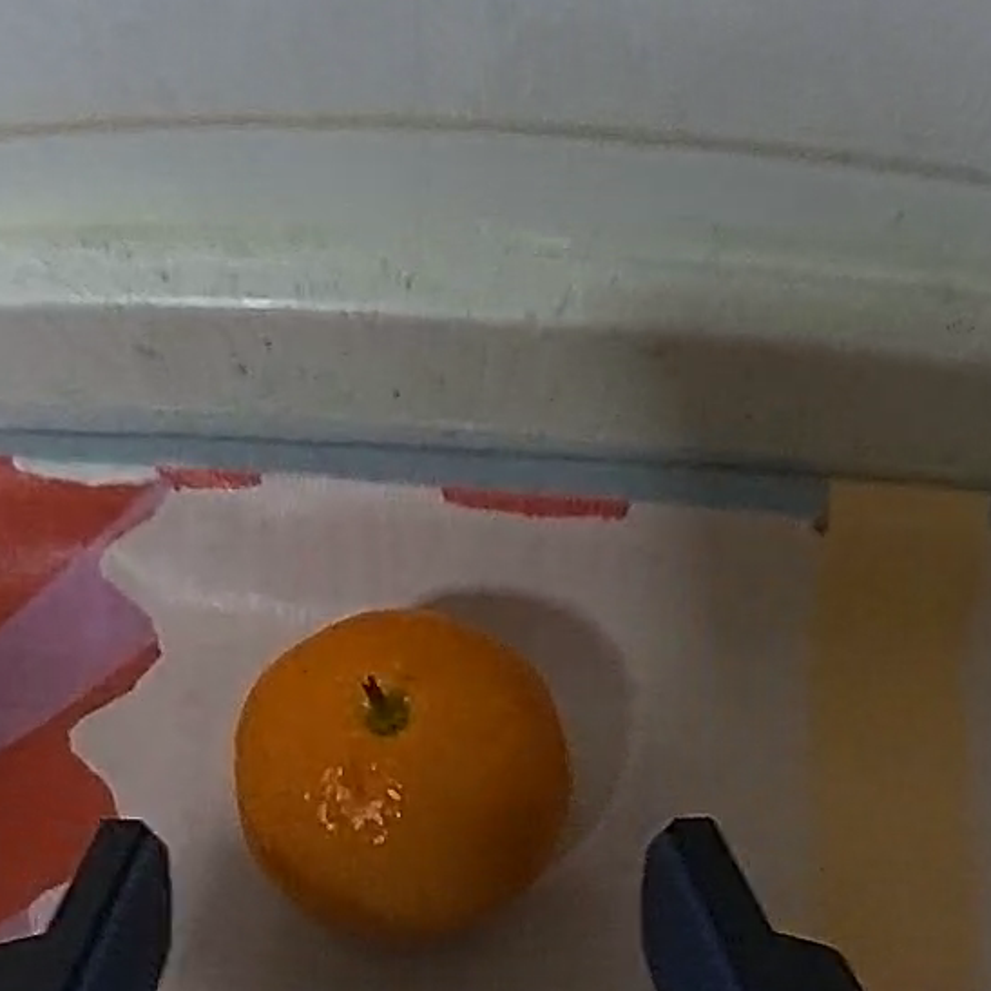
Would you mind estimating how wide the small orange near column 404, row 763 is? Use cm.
Looks like 3.9 centimetres.
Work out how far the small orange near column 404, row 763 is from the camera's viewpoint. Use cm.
I'd estimate 11.9 centimetres.
